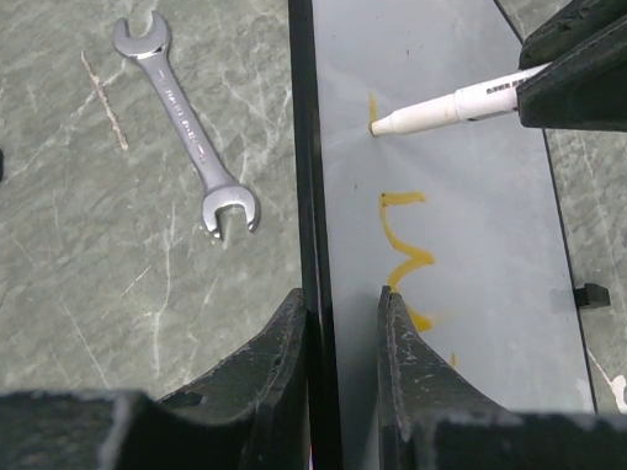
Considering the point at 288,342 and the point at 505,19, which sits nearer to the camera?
the point at 288,342

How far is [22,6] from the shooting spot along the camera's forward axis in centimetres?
50.0

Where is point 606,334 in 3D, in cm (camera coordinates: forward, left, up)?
(36.7, -21.5, -7.3)

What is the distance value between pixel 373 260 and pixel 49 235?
0.362 m

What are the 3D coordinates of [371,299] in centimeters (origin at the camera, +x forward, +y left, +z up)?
(14.0, -1.6, -1.7)

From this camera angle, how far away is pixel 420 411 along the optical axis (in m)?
0.070

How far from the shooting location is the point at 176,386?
15.32 inches

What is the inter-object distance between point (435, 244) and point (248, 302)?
24.2 centimetres

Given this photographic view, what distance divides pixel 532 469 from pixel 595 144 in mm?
443

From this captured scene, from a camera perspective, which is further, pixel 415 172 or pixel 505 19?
pixel 505 19

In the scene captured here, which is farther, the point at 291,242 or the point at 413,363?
the point at 291,242

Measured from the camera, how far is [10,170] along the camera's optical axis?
45.5cm

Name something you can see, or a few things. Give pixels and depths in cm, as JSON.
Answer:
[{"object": "wrench", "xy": [186, 134], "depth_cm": 44.4}]

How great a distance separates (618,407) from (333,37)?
1.115 ft

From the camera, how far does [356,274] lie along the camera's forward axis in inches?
5.41

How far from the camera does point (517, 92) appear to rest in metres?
0.130

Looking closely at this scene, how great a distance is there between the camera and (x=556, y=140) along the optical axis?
41.3 centimetres

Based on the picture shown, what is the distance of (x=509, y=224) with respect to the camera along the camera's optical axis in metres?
0.261
